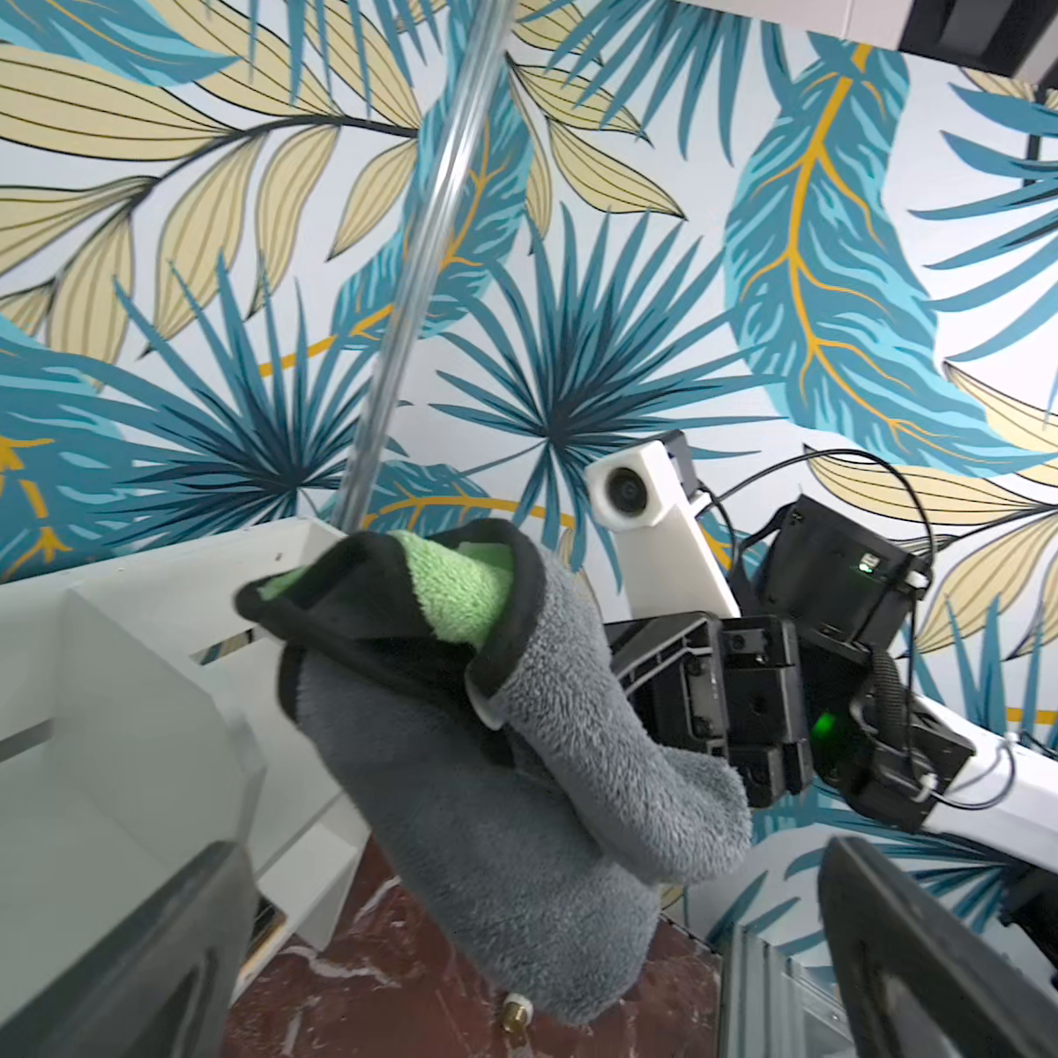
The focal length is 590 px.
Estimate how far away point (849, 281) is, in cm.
64.7
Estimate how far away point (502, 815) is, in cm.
17.7
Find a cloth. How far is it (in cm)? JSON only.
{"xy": [532, 824], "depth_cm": 17.8}
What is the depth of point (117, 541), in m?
0.597
